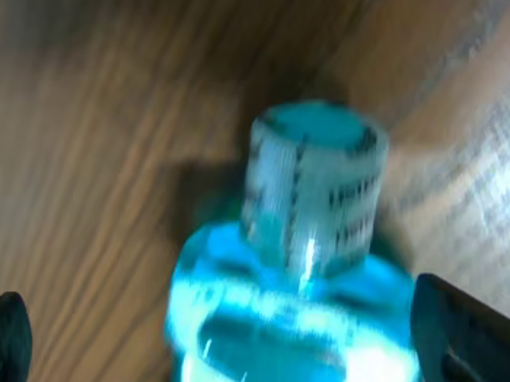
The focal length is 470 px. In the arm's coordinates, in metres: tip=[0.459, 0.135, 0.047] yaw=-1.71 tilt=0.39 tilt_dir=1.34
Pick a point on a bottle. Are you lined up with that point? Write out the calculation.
Bottle: pixel (289, 324)
Spot straight below the gripper: (245, 262)
Offset right in the image ~ 0.013 m
Offset up in the image ~ -0.012 m
Image right, in the arm's axes = (cos(yaw), sin(yaw)) = (cos(-1.71), sin(-1.71)) = (-0.139, -0.990)
Image up, in the arm's axes = (-sin(yaw), cos(yaw)) = (0.990, -0.139)
Move = offset right * image right + offset up * image up = 0.013 * (-0.139, -0.990) + (-0.012) * (0.990, -0.139) = (-0.014, -0.011) m
New position = tip + move = (0.459, 0.135) + (-0.014, -0.011) = (0.445, 0.124) m
Length of the move = sqrt((-0.014)**2 + (-0.011)**2) = 0.018 m
Lined up (within 0.02 m)? 0.018 < 0.02, so yes
